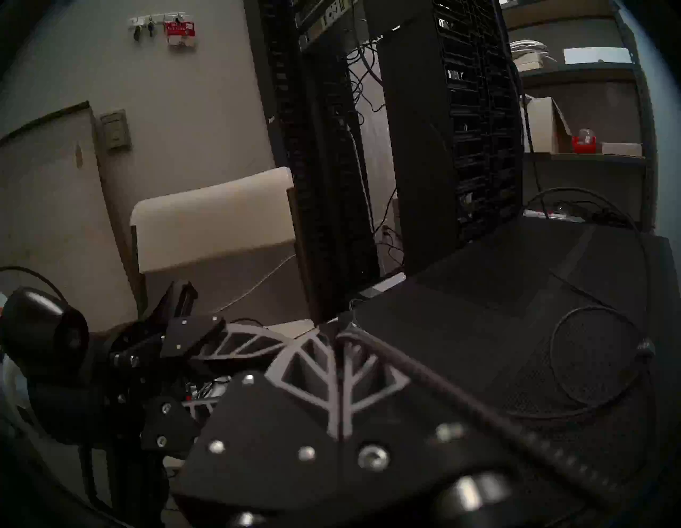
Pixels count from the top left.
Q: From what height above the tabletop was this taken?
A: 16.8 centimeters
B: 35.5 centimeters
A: A
